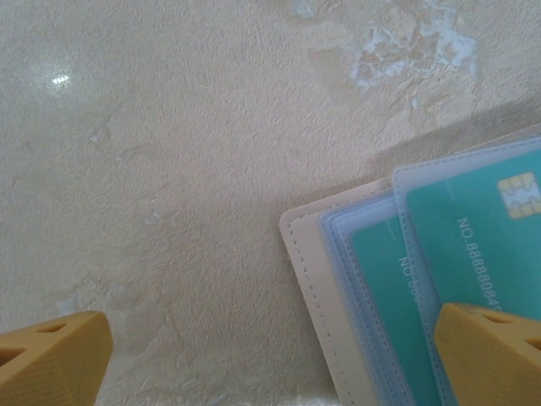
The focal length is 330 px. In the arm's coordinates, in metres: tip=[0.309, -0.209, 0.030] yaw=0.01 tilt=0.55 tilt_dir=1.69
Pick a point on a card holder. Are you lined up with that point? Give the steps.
Card holder: pixel (306, 288)
Spot straight below the gripper: (272, 308)
Offset right in the picture ≈ 0.011 m
Offset up in the picture ≈ 0.007 m
Picture right, in the arm's axes = (cos(yaw), sin(yaw)) = (cos(0.01), sin(0.01)) = (1.000, 0.010)
Picture up, in the arm's axes = (-sin(yaw), cos(yaw)) = (-0.010, 1.000)
Move = offset right * picture right + offset up * picture up = 0.011 * (1.000, 0.010) + 0.007 * (-0.010, 1.000) = (0.011, 0.007) m
New position = tip + move = (0.309, -0.209) + (0.011, 0.007) = (0.320, -0.202) m
Distance to move = sqrt(0.011^2 + 0.007^2) = 0.013 m
Lined up (within 0.02 m)? 0.013 < 0.02, so yes
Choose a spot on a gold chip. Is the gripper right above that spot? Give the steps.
Gold chip: pixel (517, 197)
Spot straight below the gripper: (272, 308)
Offset right in the picture ≈ 0.065 m
Offset up in the picture ≈ 0.034 m
Picture right, in the arm's axes = (cos(yaw), sin(yaw)) = (cos(0.01), sin(0.01)) = (1.000, 0.010)
Picture up, in the arm's axes = (-sin(yaw), cos(yaw)) = (-0.010, 1.000)
Move = offset right * picture right + offset up * picture up = 0.065 * (1.000, 0.010) + 0.034 * (-0.010, 1.000) = (0.065, 0.035) m
New position = tip + move = (0.309, -0.209) + (0.065, 0.035) = (0.374, -0.174) m
Distance to move = sqrt(0.065^2 + 0.035^2) = 0.074 m
Lined up (within 0.02 m)? 0.074 >= 0.02, so no
